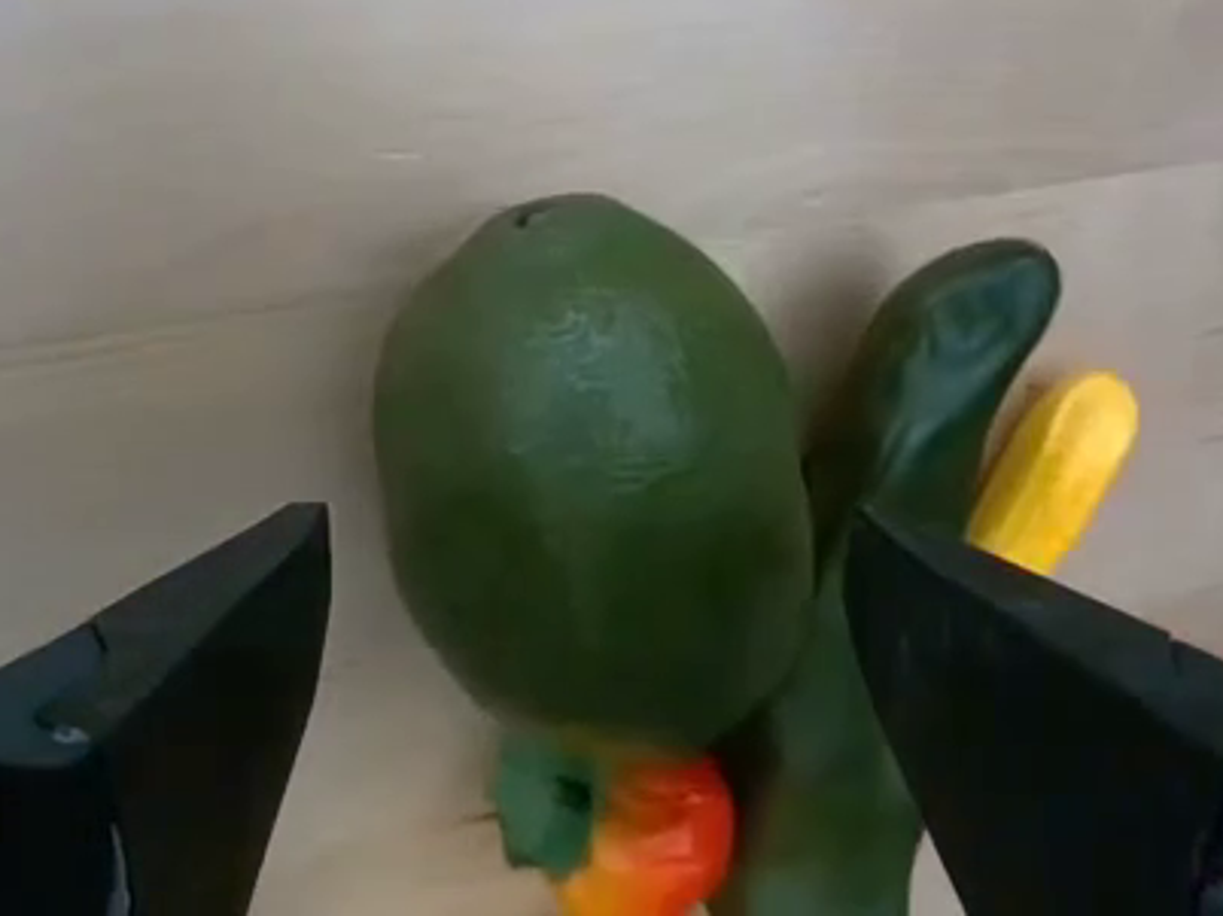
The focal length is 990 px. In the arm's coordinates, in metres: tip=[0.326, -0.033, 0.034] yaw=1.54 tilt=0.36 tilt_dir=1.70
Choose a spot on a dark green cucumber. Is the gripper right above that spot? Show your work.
Dark green cucumber: at (829, 814)
Spot straight below the gripper: (555, 546)
Offset right in the picture ≈ 0.057 m
Offset up in the picture ≈ -0.064 m
Picture right, in the arm's axes = (cos(yaw), sin(yaw)) = (cos(1.54), sin(1.54)) = (0.031, 1.000)
Picture up, in the arm's axes = (-sin(yaw), cos(yaw)) = (-1.000, 0.031)
Move = offset right × picture right + offset up × picture up = 0.057 × (0.031, 1.000) + (-0.064) × (-1.000, 0.031) = (0.066, 0.055) m
New position = tip + move = (0.326, -0.033) + (0.066, 0.055) = (0.392, 0.022) m
Distance to move = √(0.066² + 0.055²) = 0.086 m
Lined up (within 0.02 m)? 0.086 ≥ 0.02, so no
